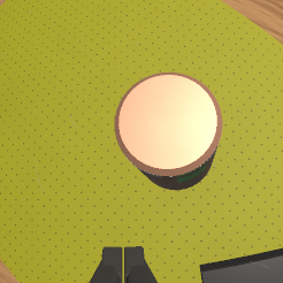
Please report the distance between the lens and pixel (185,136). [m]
The camera is 0.213 m from pixel (185,136).
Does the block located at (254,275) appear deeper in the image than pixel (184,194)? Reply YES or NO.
NO
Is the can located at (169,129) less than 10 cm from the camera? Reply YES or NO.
NO
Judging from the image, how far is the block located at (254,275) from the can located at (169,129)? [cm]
14.5 cm or so.
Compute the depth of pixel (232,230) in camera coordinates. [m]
About 0.297 m.
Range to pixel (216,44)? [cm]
I'd estimate 34.5 cm.
